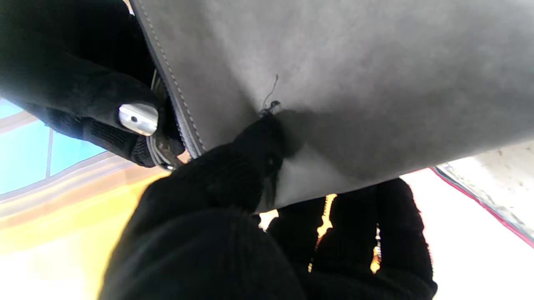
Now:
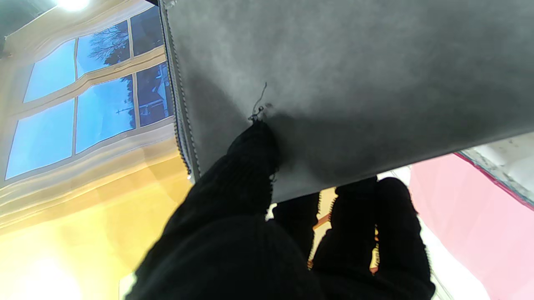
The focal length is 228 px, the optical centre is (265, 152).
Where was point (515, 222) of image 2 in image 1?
[521, 265]
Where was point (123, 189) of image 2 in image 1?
[102, 214]
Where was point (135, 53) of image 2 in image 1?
hidden
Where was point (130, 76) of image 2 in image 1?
hidden
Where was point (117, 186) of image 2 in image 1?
[96, 211]
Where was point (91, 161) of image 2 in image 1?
[67, 183]
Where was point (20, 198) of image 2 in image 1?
out of view
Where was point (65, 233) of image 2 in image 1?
[35, 265]
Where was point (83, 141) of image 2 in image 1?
[58, 162]
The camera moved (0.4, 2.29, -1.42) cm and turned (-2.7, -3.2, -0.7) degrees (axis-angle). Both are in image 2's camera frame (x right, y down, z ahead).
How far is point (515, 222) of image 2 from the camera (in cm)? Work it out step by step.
In image 1: (521, 265)
Lens distortion: too large to triangulate
Depth by eye ≈ 16.1 cm
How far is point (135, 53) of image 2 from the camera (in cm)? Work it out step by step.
In image 1: hidden, so can't triangulate
Depth by eye ≈ 73.6 cm
